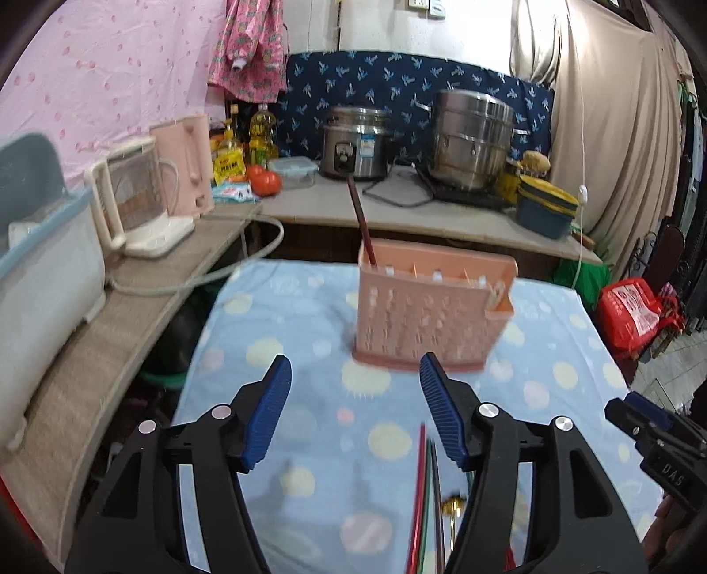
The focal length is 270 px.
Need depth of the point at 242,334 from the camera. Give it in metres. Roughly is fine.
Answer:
0.36 m.
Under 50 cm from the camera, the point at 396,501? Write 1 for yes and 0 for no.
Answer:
1
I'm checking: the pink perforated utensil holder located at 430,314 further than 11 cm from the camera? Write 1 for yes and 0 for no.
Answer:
1
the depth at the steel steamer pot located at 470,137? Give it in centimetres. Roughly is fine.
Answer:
65 cm.
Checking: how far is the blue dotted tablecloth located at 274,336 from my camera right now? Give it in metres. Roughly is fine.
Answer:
0.37 m.
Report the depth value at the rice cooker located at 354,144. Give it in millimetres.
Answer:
773 mm.
